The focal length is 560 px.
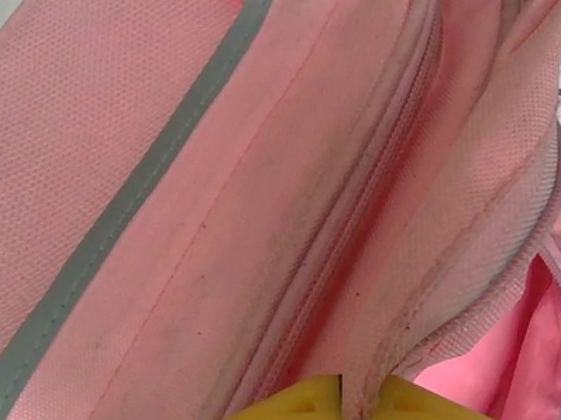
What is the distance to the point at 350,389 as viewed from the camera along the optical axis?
8.1 centimetres

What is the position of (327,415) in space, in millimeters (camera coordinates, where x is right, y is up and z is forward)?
(7, -28, 76)

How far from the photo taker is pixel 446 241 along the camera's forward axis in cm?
8.8

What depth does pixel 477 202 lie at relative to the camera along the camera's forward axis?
0.089m

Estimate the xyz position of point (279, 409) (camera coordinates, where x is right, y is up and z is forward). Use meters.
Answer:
(0.000, -0.028, 0.079)

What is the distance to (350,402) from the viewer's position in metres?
0.081

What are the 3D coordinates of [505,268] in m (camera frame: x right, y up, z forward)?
(0.040, -0.010, 0.096)

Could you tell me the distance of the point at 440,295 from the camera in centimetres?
8.8

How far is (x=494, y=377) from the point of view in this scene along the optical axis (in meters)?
0.259

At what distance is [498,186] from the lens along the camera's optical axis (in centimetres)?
8.9

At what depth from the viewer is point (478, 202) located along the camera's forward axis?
8.9 cm

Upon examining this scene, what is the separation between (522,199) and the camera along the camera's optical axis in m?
0.092
